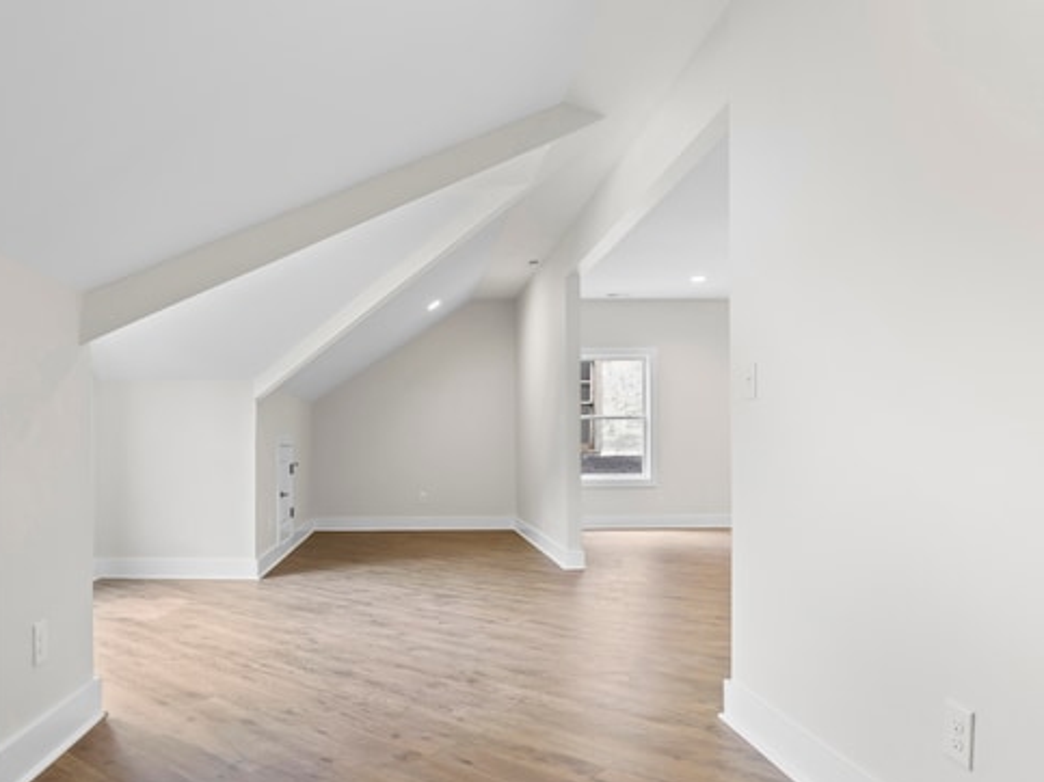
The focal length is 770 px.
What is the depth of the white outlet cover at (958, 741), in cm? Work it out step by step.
Endpoints: (963, 705), (962, 768)
Physical size ≈ 12.1 cm
Size in pixels = √((963 - 962)² + (768 - 705)²) = 63 px
Depth = focal length · physical size / size in pixels = 770 · 12.1 / 63 = 147.9 cm
